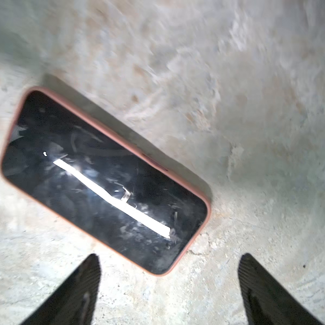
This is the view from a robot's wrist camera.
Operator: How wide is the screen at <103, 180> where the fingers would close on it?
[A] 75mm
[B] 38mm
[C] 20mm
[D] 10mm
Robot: A
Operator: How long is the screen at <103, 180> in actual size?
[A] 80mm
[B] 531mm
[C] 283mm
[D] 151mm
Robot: D
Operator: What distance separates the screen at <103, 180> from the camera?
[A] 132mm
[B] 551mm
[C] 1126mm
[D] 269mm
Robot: A
